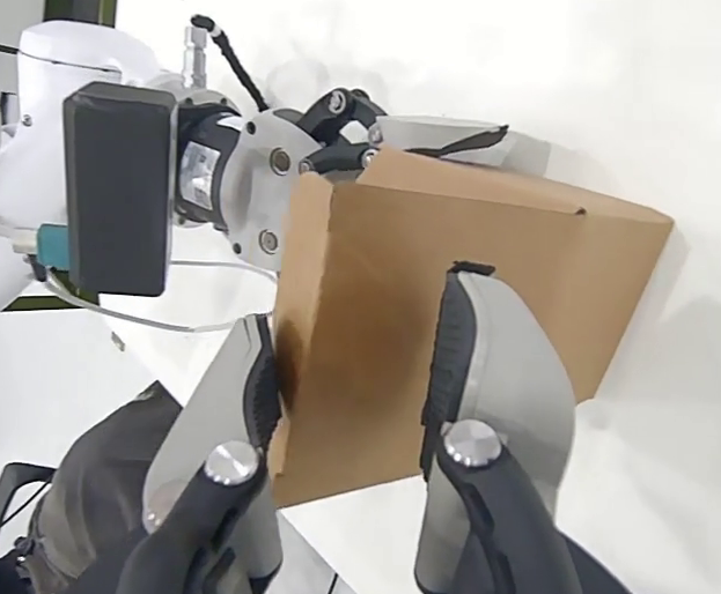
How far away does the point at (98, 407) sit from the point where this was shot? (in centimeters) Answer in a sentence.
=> The point at (98, 407) lies at roughly 230.4 cm from the camera.
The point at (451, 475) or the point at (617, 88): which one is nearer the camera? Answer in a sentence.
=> The point at (451, 475) and the point at (617, 88) differ in depth, and the closer of them is the point at (451, 475).
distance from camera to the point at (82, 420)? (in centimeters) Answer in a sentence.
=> The estimated depth of the point at (82, 420) from the camera is 244.4 cm.
